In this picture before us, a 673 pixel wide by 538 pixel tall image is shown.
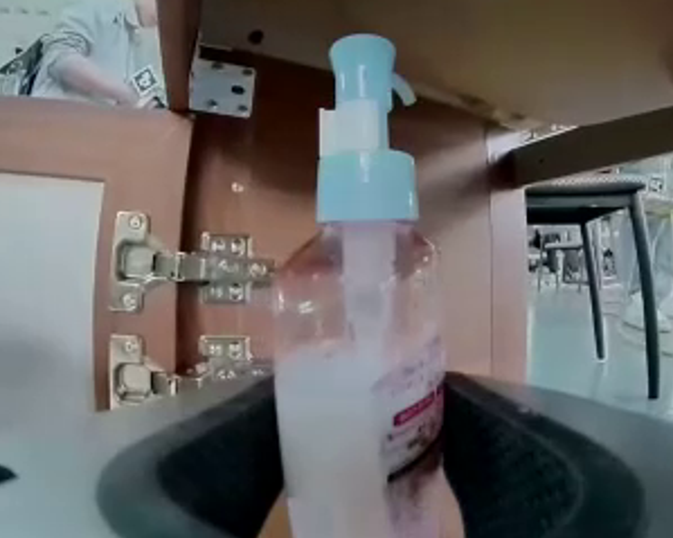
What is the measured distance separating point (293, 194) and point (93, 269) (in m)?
0.16

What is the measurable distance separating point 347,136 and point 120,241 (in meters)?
0.19

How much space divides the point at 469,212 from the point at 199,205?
0.27 meters

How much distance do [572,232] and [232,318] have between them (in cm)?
294.5

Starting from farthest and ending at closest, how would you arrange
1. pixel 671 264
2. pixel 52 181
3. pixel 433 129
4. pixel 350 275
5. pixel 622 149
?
1. pixel 671 264
2. pixel 433 129
3. pixel 622 149
4. pixel 52 181
5. pixel 350 275

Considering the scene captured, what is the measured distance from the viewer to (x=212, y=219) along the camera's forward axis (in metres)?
0.25

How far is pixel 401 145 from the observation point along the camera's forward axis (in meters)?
0.31

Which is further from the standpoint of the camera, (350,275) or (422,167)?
(422,167)

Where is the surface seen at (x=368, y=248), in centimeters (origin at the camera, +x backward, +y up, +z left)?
(-7.7, 0.5, -0.7)

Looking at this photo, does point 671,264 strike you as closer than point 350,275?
No

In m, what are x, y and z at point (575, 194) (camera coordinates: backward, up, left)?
(-0.518, 0.122, -0.430)

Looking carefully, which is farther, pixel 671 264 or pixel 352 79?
pixel 671 264

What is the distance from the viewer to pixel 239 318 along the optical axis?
259 millimetres

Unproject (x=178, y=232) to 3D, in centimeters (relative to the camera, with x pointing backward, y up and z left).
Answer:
(-21.7, 2.2, 10.5)

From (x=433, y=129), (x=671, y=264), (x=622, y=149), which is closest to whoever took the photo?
(x=622, y=149)

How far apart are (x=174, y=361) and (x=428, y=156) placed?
11.35 inches

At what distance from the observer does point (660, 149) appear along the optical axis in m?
0.21

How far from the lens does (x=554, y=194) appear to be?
53.6cm

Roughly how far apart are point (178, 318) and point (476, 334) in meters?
0.29

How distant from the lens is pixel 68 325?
0.652 ft

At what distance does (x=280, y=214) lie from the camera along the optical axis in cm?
26.9

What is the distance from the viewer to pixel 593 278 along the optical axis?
762mm

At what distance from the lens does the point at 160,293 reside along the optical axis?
215 millimetres
